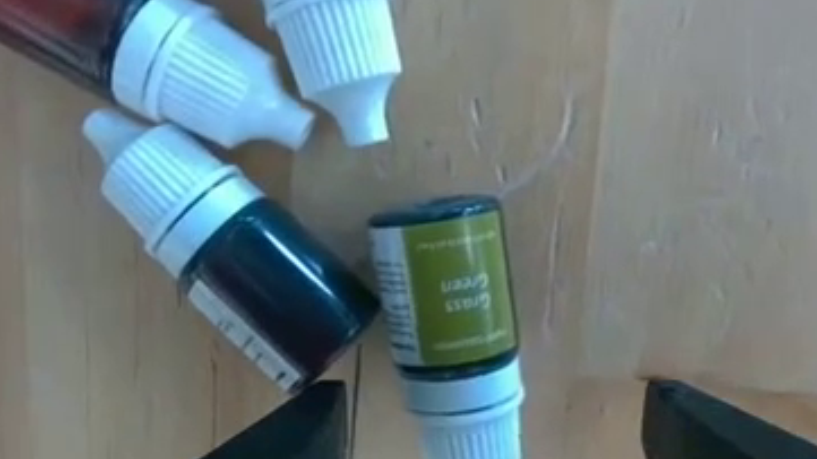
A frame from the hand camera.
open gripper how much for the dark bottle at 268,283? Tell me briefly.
About 1.7 cm across.
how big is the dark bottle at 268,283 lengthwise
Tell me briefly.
Best guess, 4.8 cm.
